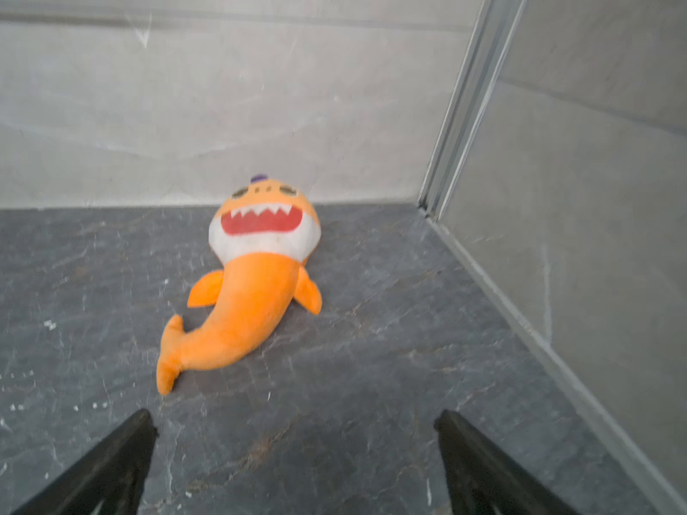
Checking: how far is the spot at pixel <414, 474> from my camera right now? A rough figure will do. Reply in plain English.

The spot at pixel <414, 474> sits 211 millimetres from the camera.

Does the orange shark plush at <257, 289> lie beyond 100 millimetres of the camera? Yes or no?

Yes.

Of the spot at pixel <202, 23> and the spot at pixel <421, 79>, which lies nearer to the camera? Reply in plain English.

Of the spot at pixel <202, 23> and the spot at pixel <421, 79>, the one in front from the camera's view is the spot at pixel <202, 23>.

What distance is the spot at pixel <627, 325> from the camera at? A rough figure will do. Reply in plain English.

The spot at pixel <627, 325> lies at roughly 328 millimetres from the camera.

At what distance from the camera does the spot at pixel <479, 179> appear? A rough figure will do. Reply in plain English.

The camera is separated from the spot at pixel <479, 179> by 498 millimetres.

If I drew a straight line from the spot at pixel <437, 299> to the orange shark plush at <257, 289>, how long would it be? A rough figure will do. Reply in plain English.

The actual distance between the spot at pixel <437, 299> and the orange shark plush at <257, 289> is close to 207 millimetres.

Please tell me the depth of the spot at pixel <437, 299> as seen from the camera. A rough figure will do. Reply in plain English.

In camera coordinates, the spot at pixel <437, 299> has a depth of 346 millimetres.

